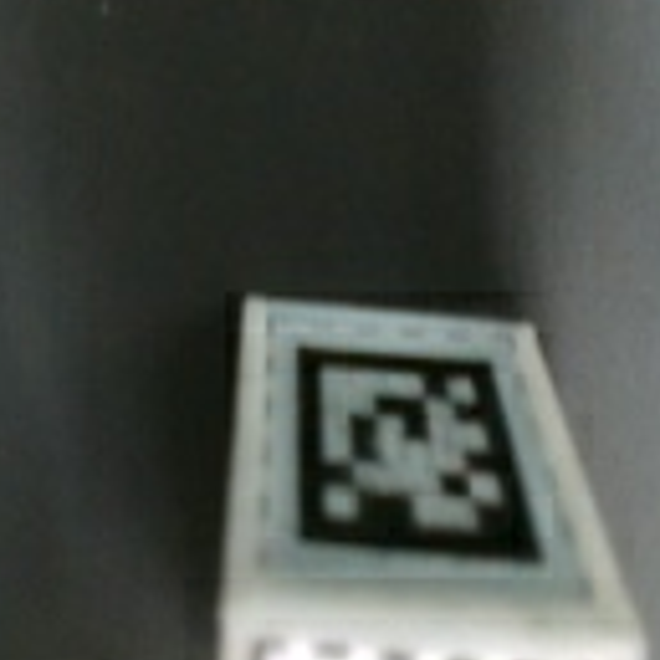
**Tell me the distance from the viewpoint to the point at (657,335).**
The depth of the point at (657,335) is 8.8 cm.

**Tell me the distance from the viewpoint to the point at (104,555).**
The depth of the point at (104,555) is 9.1 cm.

**Tell me the distance from the viewpoint to the point at (12,191).**
The depth of the point at (12,191) is 8.0 cm.

**Tell me the distance from the viewpoint to the point at (652,79).**
The depth of the point at (652,79) is 8.1 cm.

**Tell me the distance from the viewpoint to the point at (376,99).**
The depth of the point at (376,99) is 8.0 cm.

**Tell me the distance from the viewpoint to the point at (355,7).**
The depth of the point at (355,7) is 7.8 cm.

**What's the depth to the point at (601,176)?**
The range from the camera to the point at (601,176) is 8.3 cm.

**What is the direct line distance between the point at (12,191) and the point at (657,335)?**
Going straight from the point at (12,191) to the point at (657,335) covers 6.7 cm.

